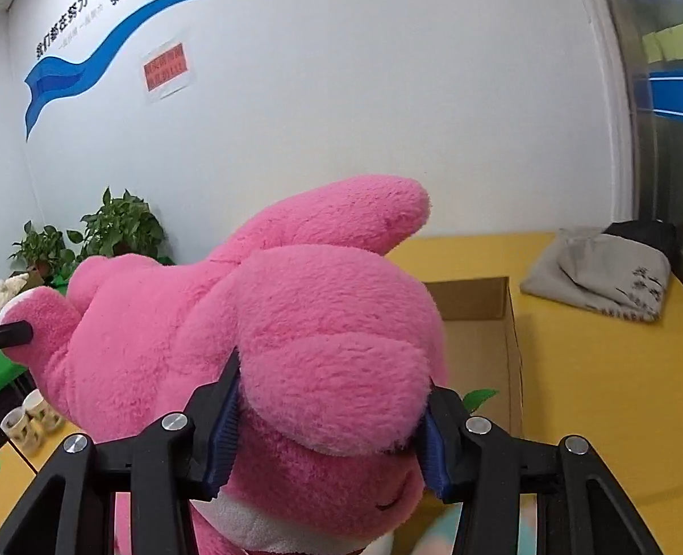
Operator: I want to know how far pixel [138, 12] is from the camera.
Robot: 35.0 inches
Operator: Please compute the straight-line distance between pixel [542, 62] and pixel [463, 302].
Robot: 26.3 inches
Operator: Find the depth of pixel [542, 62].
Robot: 25.6 inches
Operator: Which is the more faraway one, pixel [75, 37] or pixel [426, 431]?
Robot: pixel [75, 37]
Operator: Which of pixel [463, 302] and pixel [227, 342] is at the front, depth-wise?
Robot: pixel [227, 342]
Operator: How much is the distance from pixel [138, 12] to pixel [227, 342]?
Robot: 60.1 inches
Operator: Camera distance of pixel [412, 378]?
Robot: 3.5 inches
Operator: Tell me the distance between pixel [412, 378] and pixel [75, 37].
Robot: 78.7 inches
